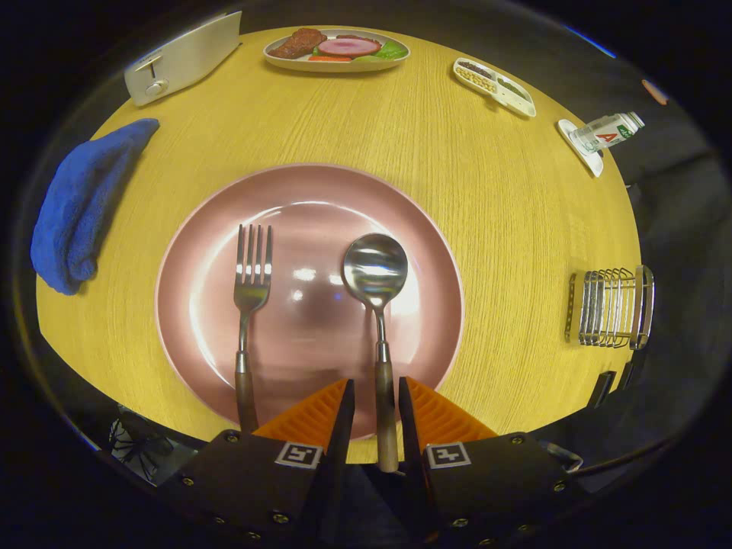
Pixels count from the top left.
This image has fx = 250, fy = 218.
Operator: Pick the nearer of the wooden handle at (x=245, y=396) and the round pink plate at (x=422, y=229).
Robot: wooden handle
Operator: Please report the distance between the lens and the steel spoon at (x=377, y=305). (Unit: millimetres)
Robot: 173
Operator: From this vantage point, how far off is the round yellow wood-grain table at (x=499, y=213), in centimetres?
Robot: 23.0
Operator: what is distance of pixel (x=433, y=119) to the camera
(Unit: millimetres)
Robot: 232
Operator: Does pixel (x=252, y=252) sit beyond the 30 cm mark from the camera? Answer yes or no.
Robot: No
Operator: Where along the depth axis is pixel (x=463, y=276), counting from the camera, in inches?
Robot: 8.4
